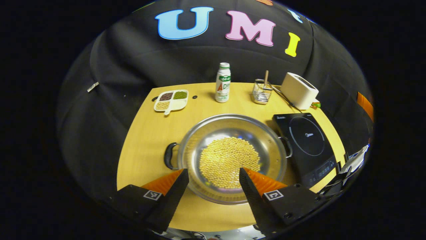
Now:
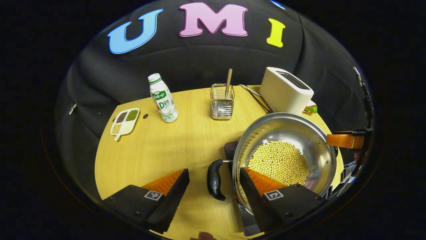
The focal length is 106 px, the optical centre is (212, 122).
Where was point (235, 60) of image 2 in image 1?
[262, 64]
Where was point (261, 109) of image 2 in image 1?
[283, 101]
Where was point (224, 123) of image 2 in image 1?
[263, 106]
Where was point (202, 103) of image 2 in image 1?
[243, 92]
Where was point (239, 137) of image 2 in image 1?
[275, 115]
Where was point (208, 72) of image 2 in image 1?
[242, 71]
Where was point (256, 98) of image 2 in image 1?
[279, 94]
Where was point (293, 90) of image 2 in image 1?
[305, 89]
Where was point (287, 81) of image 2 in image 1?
[301, 83]
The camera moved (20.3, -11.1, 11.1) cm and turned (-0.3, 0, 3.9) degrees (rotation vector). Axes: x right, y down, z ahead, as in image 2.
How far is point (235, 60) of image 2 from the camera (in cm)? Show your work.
Same point in image 1: (262, 64)
Lens distortion: too large to triangulate
Depth by eye ≈ 49.4 cm
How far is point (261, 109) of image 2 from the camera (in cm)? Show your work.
Same point in image 1: (283, 101)
Lens distortion: too large to triangulate
Depth by eye ≈ 41.1 cm
